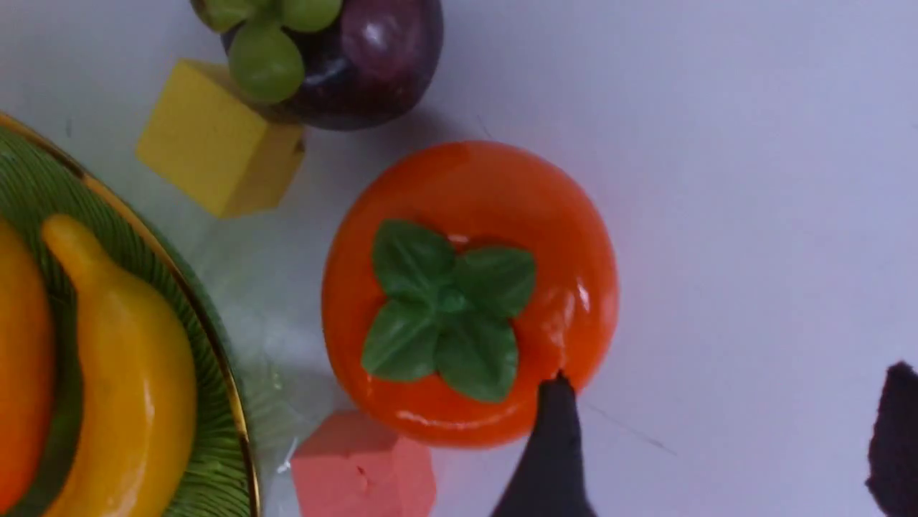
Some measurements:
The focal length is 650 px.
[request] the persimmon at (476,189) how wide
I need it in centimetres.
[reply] 8.4 cm
